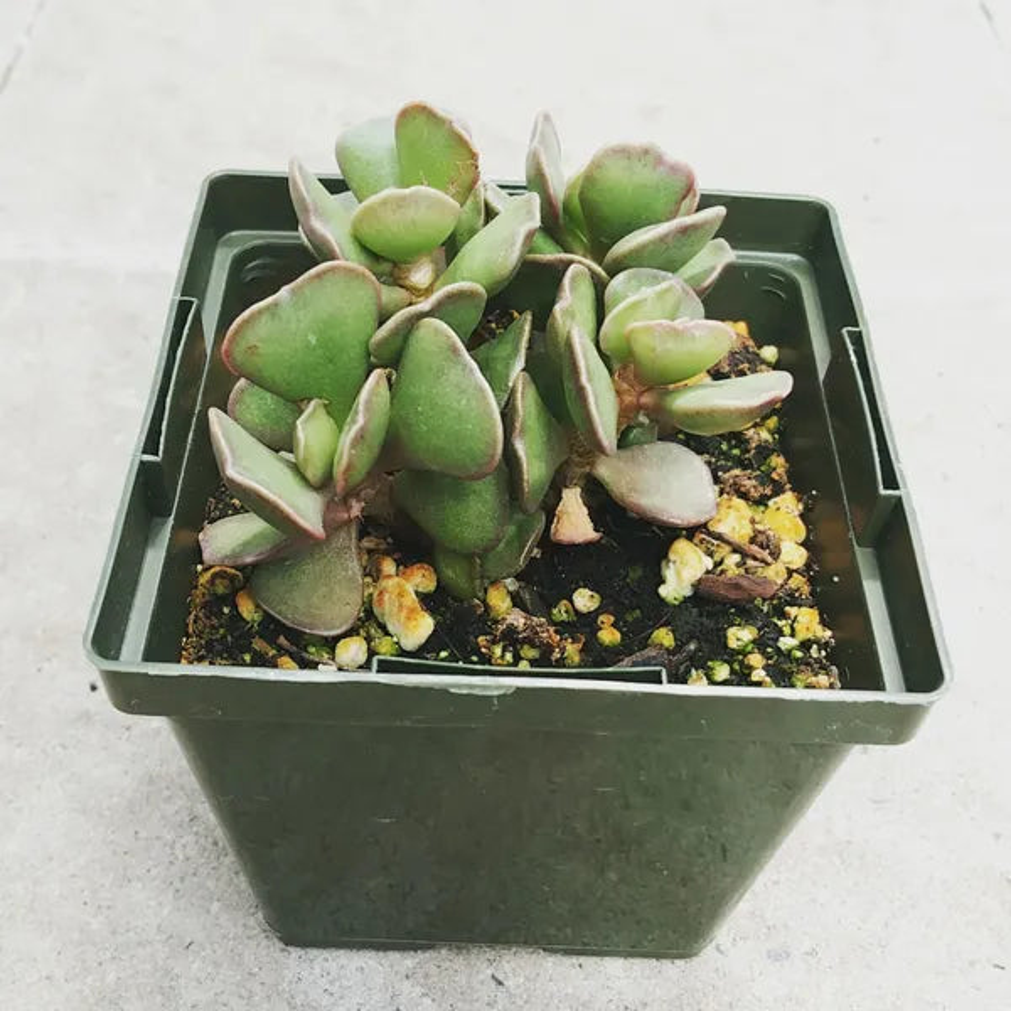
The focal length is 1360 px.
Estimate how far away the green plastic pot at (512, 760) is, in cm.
19.7
